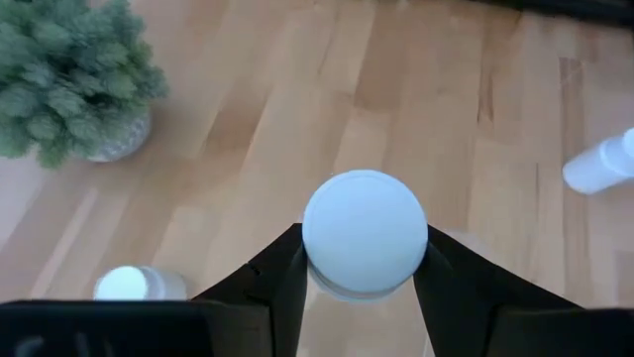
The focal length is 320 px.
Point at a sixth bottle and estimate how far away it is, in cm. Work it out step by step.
Location: (602, 165)
Endpoints: (595, 146), (613, 184)
Apparent span = √((613 - 595)² + (184 - 146)²) = 42 px
True span ≈ 4.1 cm
Distance = focal length · true span / apparent span = 320 · 4.1 / 42 = 31.2 cm
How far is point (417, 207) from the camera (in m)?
0.091
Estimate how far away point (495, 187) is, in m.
0.337
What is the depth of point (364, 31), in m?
0.413
